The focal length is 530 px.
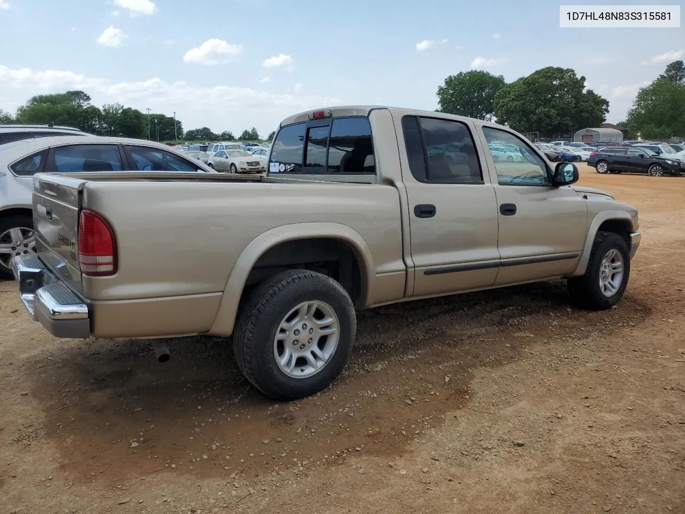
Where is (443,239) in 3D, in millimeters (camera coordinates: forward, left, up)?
(3828, -739, 127)

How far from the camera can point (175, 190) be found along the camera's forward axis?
9.01 feet

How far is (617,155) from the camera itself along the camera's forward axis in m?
26.3

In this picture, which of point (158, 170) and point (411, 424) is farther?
point (158, 170)

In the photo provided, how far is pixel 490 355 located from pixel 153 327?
2.52 meters

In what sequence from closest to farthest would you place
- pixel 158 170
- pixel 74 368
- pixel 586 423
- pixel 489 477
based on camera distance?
pixel 489 477 → pixel 586 423 → pixel 74 368 → pixel 158 170

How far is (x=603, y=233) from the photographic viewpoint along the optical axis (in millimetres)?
5020

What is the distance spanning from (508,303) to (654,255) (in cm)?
382

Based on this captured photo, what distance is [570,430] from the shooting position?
9.83 feet

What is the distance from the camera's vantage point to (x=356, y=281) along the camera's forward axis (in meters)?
3.72

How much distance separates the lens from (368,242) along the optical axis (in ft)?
11.3

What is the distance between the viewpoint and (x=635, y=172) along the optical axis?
85.8 ft

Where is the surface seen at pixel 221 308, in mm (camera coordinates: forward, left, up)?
(2945, 680, -290)

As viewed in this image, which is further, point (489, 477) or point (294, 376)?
point (294, 376)

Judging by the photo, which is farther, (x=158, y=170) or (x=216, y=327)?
(x=158, y=170)

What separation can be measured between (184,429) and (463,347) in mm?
2233

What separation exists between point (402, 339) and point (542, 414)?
1.43m

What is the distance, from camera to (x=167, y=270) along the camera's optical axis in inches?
108

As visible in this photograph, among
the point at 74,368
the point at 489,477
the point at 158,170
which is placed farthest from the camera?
the point at 158,170

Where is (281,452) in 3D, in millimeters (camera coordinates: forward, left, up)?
(2805, 327, -1041)

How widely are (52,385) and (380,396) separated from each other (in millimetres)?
2222

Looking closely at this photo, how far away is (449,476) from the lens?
259 centimetres

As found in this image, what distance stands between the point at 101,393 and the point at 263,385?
3.80 ft
